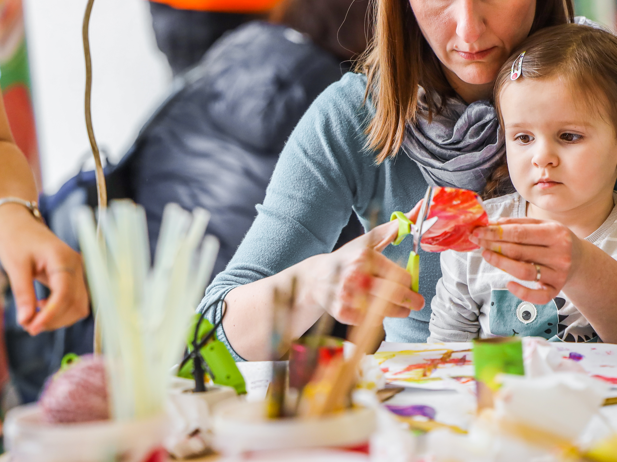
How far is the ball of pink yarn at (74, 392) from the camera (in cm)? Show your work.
Opposite edges: (38, 401), (108, 401)
Actual size: about 5.9 cm
Apparent size = 108 - 38 = 70 px
Focal length: about 3230 px
Distance = focal length * actual size / apparent size = 3230 * 5.9 / 70 = 272.2 cm
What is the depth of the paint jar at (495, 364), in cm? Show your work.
Opposite edges: (491, 337), (491, 407)
Actual size: about 6.2 cm
Apparent size = 407 - 337 = 70 px
Distance = focal length * actual size / apparent size = 3230 * 6.2 / 70 = 286.1 cm
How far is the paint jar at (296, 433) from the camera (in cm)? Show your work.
Opposite edges: (213, 430), (375, 417)
Actual size: about 13.4 cm
Apparent size = sqrt((375 - 213)^2 + (430 - 417)^2) = 163 px
Distance = focal length * actual size / apparent size = 3230 * 13.4 / 163 = 265.5 cm
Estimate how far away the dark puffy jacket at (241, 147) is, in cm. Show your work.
Opposite edges: (283, 25), (151, 246)
Actual size: about 30.4 cm
Apparent size = sqrt((283 - 151)^2 + (246 - 25)^2) = 257 px
Distance = focal length * actual size / apparent size = 3230 * 30.4 / 257 = 382.1 cm
